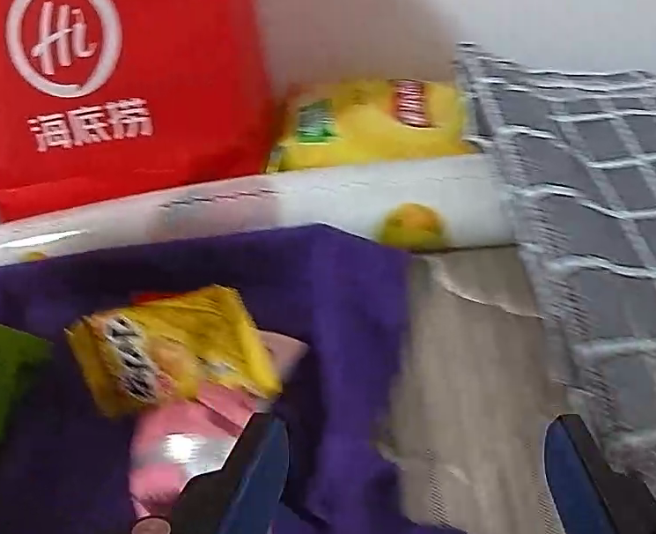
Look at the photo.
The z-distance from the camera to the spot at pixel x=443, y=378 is 26.7 centimeters.
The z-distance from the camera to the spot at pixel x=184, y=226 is 31.4 centimeters.
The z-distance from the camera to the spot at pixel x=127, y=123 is 32.6 centimeters.
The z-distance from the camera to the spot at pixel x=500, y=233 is 31.7 centimeters.
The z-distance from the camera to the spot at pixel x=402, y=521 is 19.4 centimeters.
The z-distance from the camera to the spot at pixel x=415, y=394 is 26.3 centimeters.
